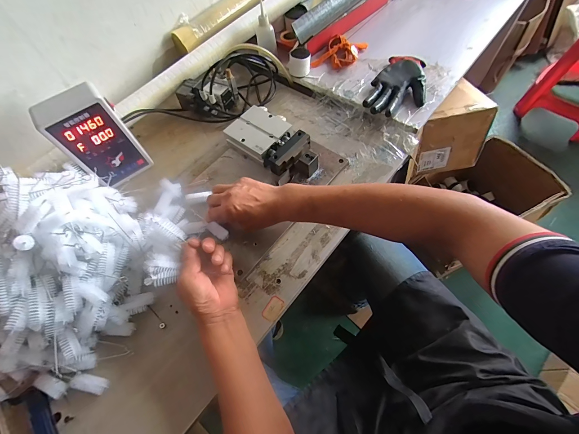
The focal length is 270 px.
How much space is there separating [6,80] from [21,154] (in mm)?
148

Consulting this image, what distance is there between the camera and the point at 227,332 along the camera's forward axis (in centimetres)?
37.7

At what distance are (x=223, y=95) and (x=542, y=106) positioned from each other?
1.823 metres

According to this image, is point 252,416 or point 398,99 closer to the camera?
point 252,416

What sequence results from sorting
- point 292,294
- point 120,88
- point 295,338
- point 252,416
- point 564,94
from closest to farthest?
point 252,416 < point 292,294 < point 120,88 < point 295,338 < point 564,94

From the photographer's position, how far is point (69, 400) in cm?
39.8

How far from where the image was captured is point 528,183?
971 mm

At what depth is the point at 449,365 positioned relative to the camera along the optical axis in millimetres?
458

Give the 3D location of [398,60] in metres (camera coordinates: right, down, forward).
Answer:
(0.259, -0.372, 0.646)

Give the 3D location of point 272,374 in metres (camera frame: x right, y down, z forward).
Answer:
(-0.038, 0.353, 0.611)

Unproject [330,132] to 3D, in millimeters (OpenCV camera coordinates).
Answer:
(91, -189, 608)

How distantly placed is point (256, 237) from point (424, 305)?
345 mm

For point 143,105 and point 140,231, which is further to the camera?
point 143,105

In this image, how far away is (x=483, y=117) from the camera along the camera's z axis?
0.770 metres

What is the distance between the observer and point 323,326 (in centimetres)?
106.9

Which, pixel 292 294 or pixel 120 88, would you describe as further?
pixel 120 88

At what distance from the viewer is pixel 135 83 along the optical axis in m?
0.682

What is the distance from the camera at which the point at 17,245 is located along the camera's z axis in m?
0.347

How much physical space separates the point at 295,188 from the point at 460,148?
0.711m

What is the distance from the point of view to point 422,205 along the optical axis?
326 millimetres

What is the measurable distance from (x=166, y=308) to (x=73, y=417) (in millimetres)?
179

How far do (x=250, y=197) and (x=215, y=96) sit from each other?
1.063ft

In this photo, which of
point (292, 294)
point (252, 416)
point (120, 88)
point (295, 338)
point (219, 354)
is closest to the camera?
point (252, 416)
